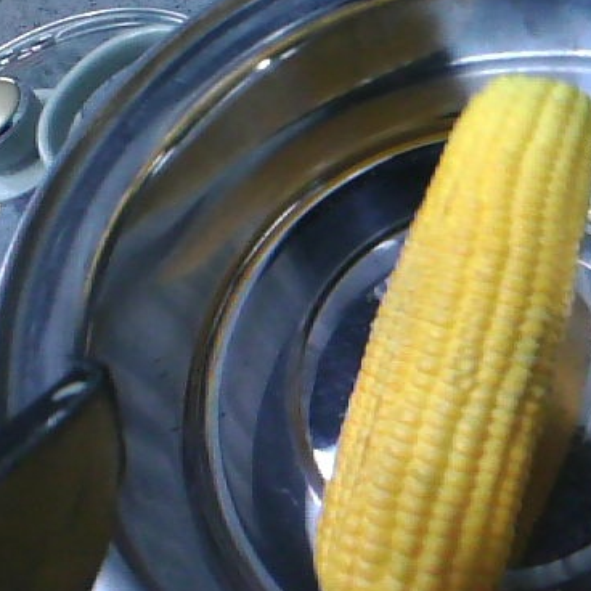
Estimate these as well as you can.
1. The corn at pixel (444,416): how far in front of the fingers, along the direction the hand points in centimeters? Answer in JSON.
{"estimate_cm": 4.6}
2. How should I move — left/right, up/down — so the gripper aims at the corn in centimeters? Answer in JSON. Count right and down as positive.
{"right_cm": 1.8, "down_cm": 3.5}
